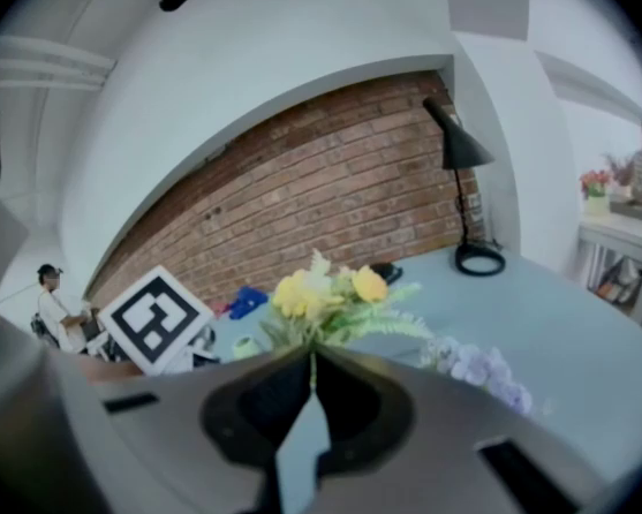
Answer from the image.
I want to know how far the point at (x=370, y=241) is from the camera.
64.6 cm
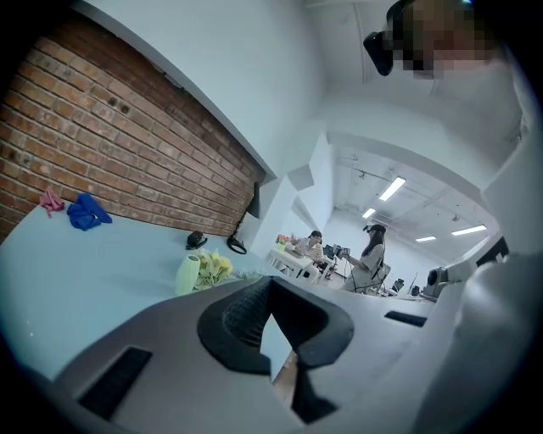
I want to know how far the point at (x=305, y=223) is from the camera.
313.9 cm
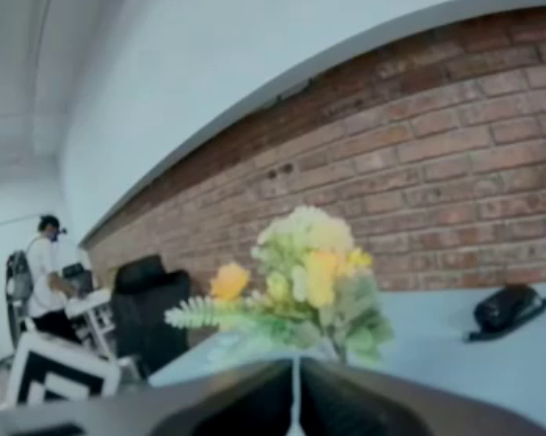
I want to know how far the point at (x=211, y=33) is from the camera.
72.5 cm
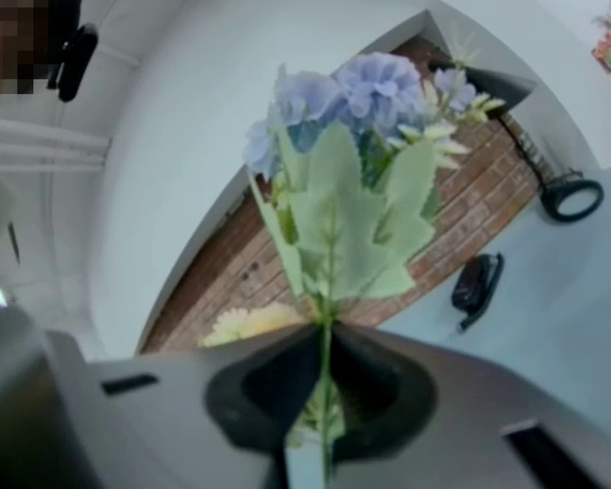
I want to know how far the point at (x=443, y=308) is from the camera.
38.5 cm
